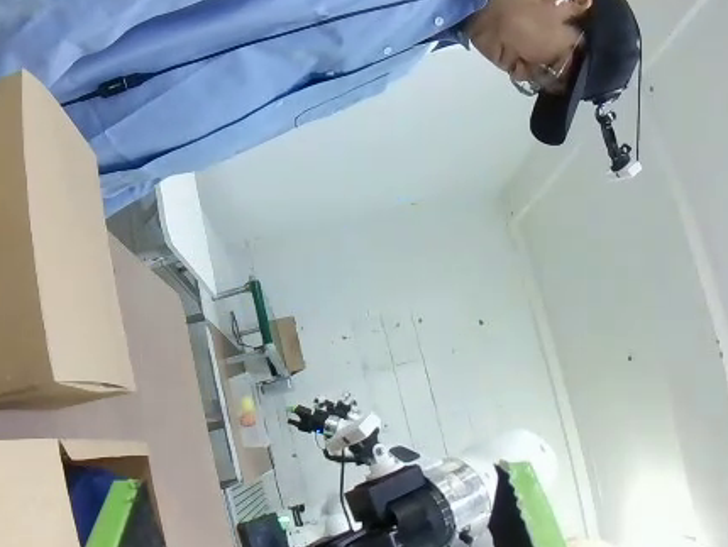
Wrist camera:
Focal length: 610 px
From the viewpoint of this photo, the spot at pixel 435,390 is 11.4 feet away.
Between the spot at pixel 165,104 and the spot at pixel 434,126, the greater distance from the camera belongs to the spot at pixel 434,126.
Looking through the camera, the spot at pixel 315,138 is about 9.7 feet away.
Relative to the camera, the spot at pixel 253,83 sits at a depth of 2.2 feet.
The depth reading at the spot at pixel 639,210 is 8.0 feet.
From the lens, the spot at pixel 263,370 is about 8.6 feet away.
